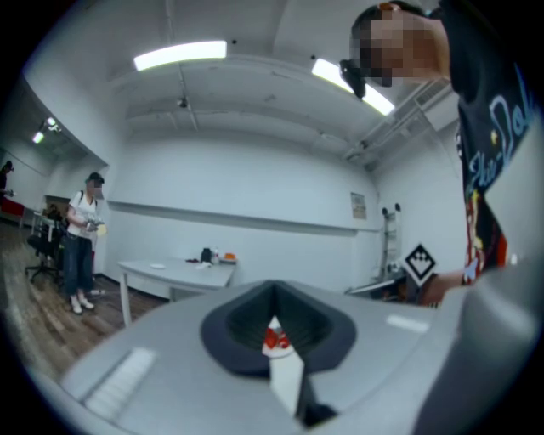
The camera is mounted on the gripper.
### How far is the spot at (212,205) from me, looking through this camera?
Close to 72.0 inches.

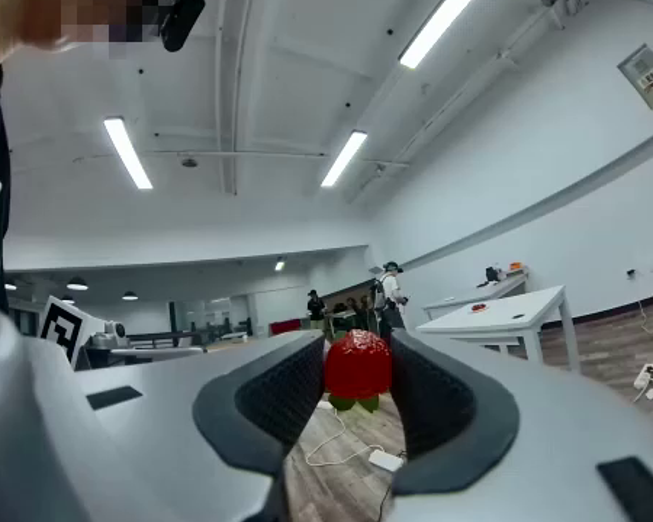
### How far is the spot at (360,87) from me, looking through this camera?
Close to 85.4 inches.

